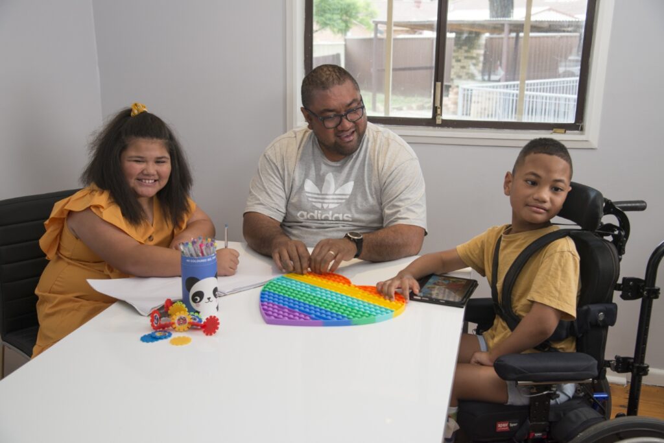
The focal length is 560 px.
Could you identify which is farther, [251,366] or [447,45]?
[447,45]

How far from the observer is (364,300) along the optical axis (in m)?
1.36

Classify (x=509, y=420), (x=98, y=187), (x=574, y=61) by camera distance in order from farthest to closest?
(x=574, y=61)
(x=98, y=187)
(x=509, y=420)

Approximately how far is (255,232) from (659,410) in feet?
6.00

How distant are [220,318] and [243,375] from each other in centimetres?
28

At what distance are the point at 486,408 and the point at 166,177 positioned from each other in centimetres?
115

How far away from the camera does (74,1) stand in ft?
8.70

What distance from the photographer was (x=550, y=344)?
57.0 inches

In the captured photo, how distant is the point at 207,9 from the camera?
8.71 ft

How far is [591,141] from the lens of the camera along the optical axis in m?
2.36

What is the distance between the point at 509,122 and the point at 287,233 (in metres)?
1.18

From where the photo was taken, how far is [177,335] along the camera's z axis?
3.97 feet

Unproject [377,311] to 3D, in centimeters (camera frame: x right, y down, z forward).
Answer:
(11, 21, 131)

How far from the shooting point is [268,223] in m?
1.91

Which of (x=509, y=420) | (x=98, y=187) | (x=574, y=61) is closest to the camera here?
(x=509, y=420)

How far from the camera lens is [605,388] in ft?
4.70

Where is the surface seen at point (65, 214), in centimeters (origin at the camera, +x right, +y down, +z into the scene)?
(-78, -2, 165)

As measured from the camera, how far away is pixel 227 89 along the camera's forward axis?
2.71 m

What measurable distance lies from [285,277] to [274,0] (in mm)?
1574

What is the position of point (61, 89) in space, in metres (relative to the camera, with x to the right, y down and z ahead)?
(-1.25, -0.61, 2.60)

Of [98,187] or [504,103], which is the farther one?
[504,103]

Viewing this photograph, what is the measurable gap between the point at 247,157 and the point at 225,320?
1.58m

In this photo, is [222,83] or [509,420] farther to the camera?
[222,83]
